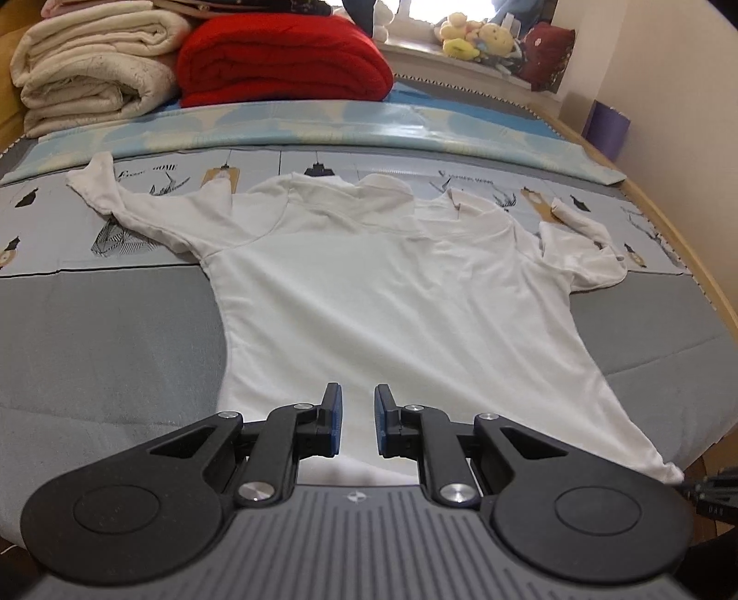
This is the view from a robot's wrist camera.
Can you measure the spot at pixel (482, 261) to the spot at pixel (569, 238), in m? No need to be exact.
0.25 metres
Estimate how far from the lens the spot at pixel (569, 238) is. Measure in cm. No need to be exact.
55 centimetres
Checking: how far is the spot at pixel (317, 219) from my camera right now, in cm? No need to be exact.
45 centimetres
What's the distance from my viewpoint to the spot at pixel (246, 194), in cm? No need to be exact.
47 centimetres
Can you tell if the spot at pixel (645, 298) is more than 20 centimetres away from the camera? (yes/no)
Yes
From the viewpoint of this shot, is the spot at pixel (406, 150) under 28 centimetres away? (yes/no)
No
